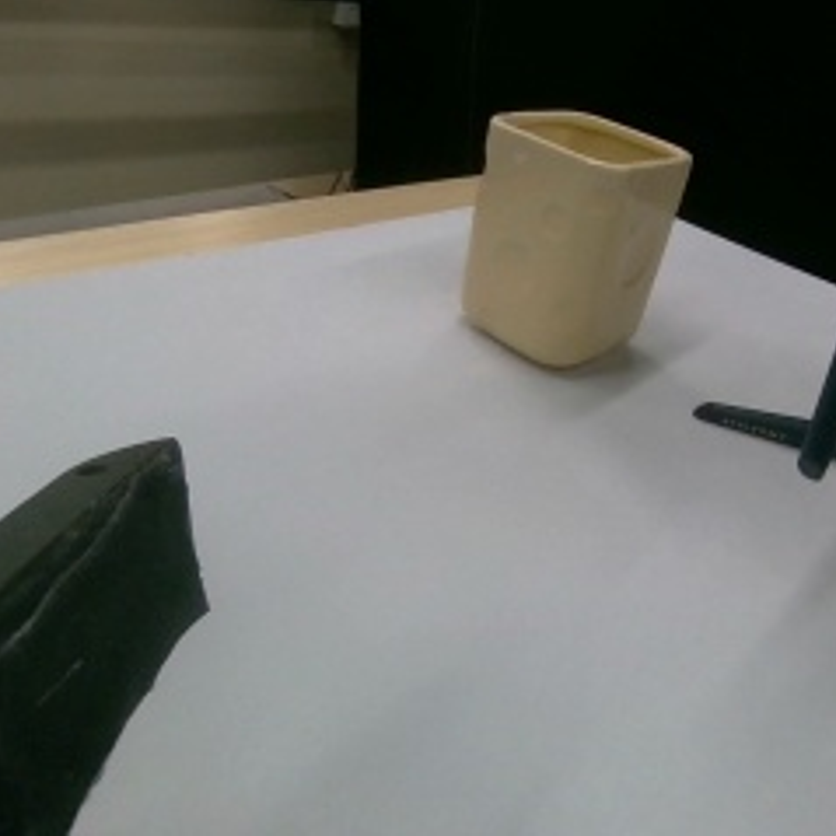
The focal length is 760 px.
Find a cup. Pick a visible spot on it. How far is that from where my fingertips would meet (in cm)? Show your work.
Where the fingertips would meet: pixel (541, 467), depth ≈ 11.4 cm
Cup: pixel (582, 180), depth ≈ 33.3 cm
Forward = object depth - fingertip depth = 33.3 - 11.4 = 21.9 cm
Right of the fingertips ≈ 3.7 cm
Down from the fingertips ≈ -11.1 cm
Total distance = √(forward² + right² + down²) = √(21.9² + 3.7² + (-11.1)²) = 24.8 cm
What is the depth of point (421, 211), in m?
0.611
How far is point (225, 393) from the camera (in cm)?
32.6
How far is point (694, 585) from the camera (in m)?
0.278
